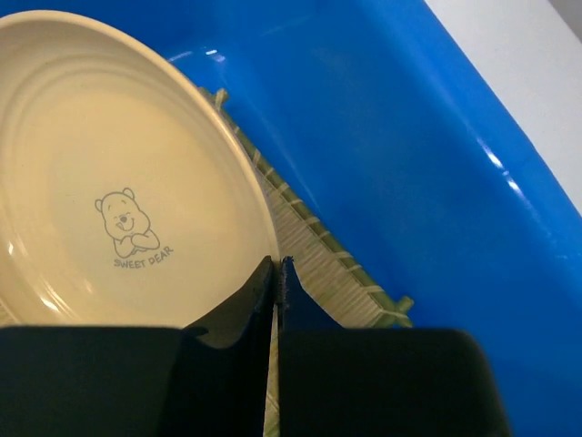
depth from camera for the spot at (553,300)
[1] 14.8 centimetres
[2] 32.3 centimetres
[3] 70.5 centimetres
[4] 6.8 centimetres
1

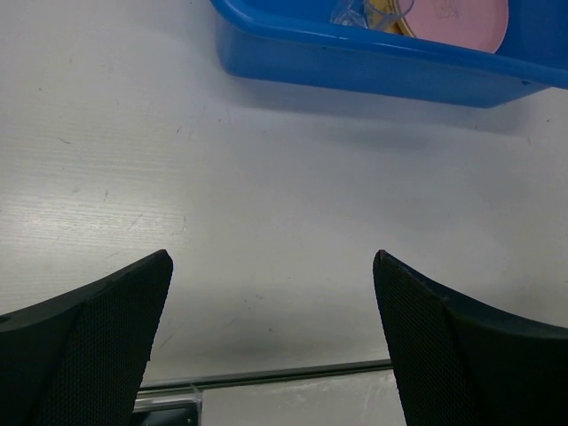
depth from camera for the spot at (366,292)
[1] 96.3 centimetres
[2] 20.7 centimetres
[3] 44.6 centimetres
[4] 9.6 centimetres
3

